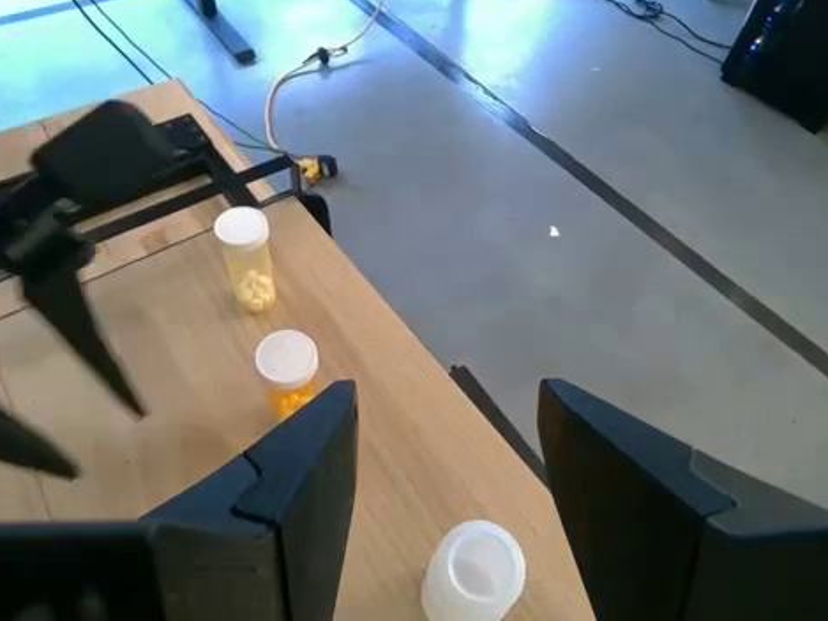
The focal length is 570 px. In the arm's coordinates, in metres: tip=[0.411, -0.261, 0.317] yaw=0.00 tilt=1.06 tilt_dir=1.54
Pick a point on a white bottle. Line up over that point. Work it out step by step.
White bottle: pixel (479, 570)
Where the gripper would land: (407, 608)
Offset right in the picture: about 0.021 m
Offset up in the picture: about -0.001 m
Picture right, in the arm's axes = (cos(yaw), sin(yaw)) = (cos(0.00), sin(0.00)) = (1.000, 0.000)
Picture up, in the arm's axes = (-sin(yaw), cos(yaw)) = (0.000, 1.000)
Move = offset right * picture right + offset up * picture up = 0.021 * (1.000, 0.000) + (-0.001) * (0.000, 1.000) = (0.021, -0.001) m
New position = tip + move = (0.411, -0.261) + (0.021, -0.001) = (0.432, -0.262) m
Length of the move = sqrt(0.021^2 + (-0.001)^2) = 0.021 m
Lined up already (within 0.02 m)? 0.021 >= 0.02, so no
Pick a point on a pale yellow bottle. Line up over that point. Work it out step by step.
Pale yellow bottle: pixel (246, 253)
Where the gripper would land: (407, 608)
Offset right in the picture: about -0.086 m
Offset up in the picture: about 0.150 m
Picture right, in the arm's axes = (cos(yaw), sin(yaw)) = (cos(0.00), sin(0.00)) = (1.000, 0.000)
Picture up, in the arm's axes = (-sin(yaw), cos(yaw)) = (0.000, 1.000)
Move = offset right * picture right + offset up * picture up = -0.086 * (1.000, 0.000) + 0.150 * (0.000, 1.000) = (-0.086, 0.150) m
New position = tip + move = (0.411, -0.261) + (-0.086, 0.150) = (0.325, -0.111) m
Length of the move = sqrt((-0.086)^2 + 0.150^2) = 0.173 m
Lined up already (within 0.02 m)? 0.173 >= 0.02, so no
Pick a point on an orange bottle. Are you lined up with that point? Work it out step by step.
Orange bottle: pixel (288, 367)
Where the gripper would land: (407, 608)
Offset right in the picture: about -0.059 m
Offset up in the picture: about 0.093 m
Picture right, in the arm's axes = (cos(yaw), sin(yaw)) = (cos(0.00), sin(0.00)) = (1.000, 0.000)
Picture up, in the arm's axes = (-sin(yaw), cos(yaw)) = (0.000, 1.000)
Move = offset right * picture right + offset up * picture up = -0.059 * (1.000, 0.000) + 0.093 * (0.000, 1.000) = (-0.059, 0.093) m
New position = tip + move = (0.411, -0.261) + (-0.059, 0.093) = (0.352, -0.168) m
Length of the move = sqrt((-0.059)^2 + 0.093^2) = 0.110 m
Lined up (within 0.02 m)? 0.110 >= 0.02, so no
